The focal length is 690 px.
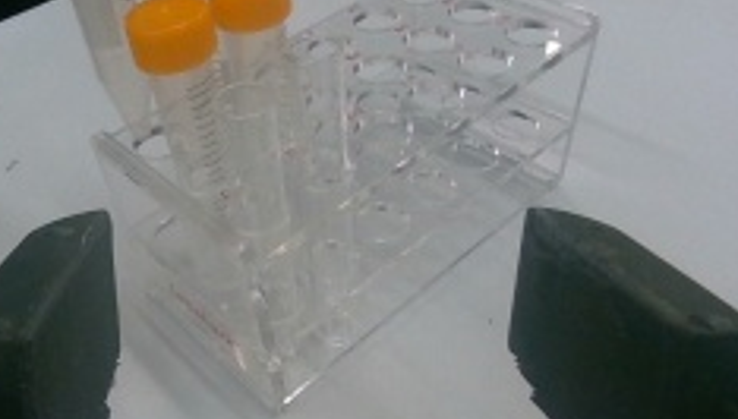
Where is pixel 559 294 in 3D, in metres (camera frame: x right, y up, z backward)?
(0.022, -0.010, -0.085)

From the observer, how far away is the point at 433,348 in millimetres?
235

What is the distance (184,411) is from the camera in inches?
8.50

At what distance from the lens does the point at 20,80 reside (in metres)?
0.370

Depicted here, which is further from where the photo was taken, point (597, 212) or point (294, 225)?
point (597, 212)

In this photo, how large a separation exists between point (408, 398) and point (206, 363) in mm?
70

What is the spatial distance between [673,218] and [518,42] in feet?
0.315

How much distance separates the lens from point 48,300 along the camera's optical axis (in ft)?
0.236

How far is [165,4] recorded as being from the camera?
16.0 cm

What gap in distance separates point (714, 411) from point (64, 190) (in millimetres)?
288

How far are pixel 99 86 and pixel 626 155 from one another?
0.263 m

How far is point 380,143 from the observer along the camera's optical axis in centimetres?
20.8

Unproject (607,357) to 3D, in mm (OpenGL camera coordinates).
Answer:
(26, -16, -79)

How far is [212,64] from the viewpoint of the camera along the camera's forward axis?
16.7 centimetres

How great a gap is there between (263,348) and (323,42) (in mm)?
117

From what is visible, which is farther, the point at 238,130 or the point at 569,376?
the point at 238,130

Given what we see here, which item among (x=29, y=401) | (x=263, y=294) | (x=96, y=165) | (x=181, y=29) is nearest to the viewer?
(x=29, y=401)

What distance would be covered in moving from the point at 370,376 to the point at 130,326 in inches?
3.57

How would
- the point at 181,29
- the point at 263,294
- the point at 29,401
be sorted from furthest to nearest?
the point at 263,294 → the point at 181,29 → the point at 29,401

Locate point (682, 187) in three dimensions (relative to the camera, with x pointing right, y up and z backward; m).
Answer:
(0.122, 0.008, -0.293)

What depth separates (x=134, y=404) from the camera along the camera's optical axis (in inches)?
8.58

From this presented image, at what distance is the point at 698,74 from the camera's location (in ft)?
1.153
